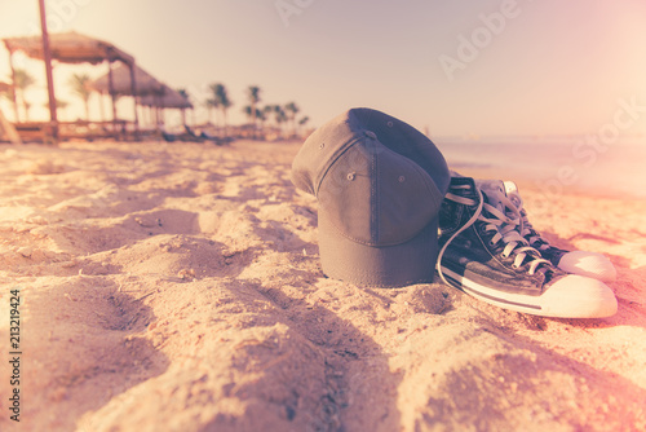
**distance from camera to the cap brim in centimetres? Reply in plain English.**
The estimated depth of the cap brim from the camera is 51.5 cm.

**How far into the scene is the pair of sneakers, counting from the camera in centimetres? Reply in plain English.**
Seen from the camera, the pair of sneakers lies at a depth of 50.6 cm.

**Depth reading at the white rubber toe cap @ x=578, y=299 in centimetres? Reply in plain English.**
The range from the camera to the white rubber toe cap @ x=578, y=299 is 44.2 cm.

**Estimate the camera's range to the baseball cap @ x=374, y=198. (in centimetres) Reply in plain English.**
In this image, the depth of the baseball cap @ x=374, y=198 is roughly 48.6 cm.

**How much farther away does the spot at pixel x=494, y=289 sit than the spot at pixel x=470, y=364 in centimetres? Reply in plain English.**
Subtracting the depth of the spot at pixel x=470, y=364 from that of the spot at pixel x=494, y=289 gives 15.4 cm.

